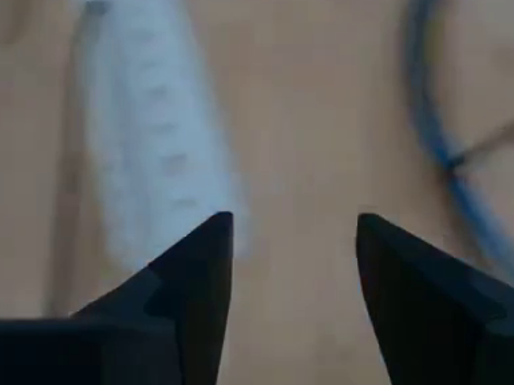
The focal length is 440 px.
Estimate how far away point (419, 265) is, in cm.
7.5
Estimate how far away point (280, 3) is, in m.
0.302
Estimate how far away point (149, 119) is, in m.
0.266
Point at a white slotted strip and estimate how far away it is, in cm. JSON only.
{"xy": [159, 150], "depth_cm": 25.5}
